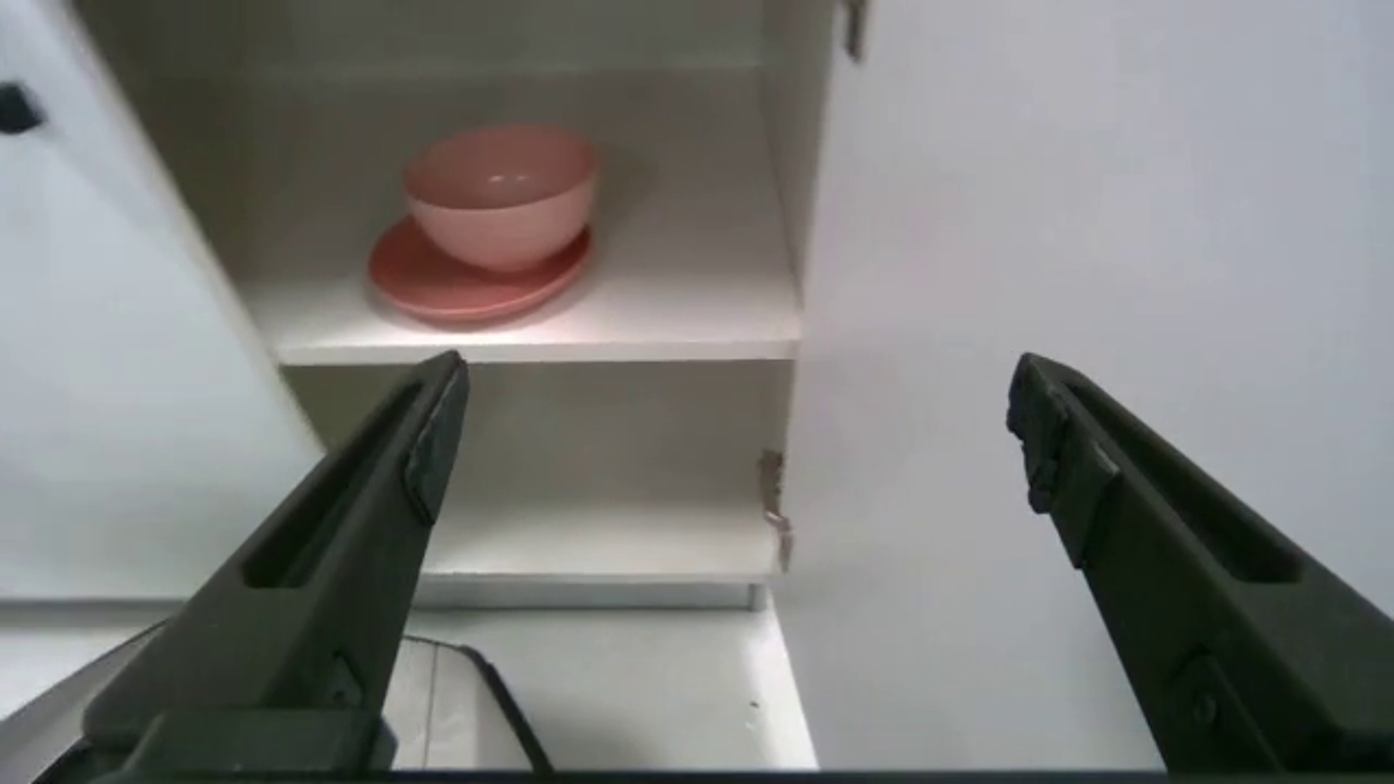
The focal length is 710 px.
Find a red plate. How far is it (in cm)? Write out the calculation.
Pixel: (436, 284)
Opposite edges: (368, 268), (570, 283)
Span in the image = √((570 - 368)² + (283 - 268)²) = 203 px
Real span ≈ 15.2 cm
Depth = focal length × real span / span in the image = 710 × 15.2 / 203 = 53.2 cm
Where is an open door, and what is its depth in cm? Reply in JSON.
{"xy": [1090, 327], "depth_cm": 19.2}
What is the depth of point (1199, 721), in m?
0.075
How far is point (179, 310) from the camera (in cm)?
44.4
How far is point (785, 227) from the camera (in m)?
0.566
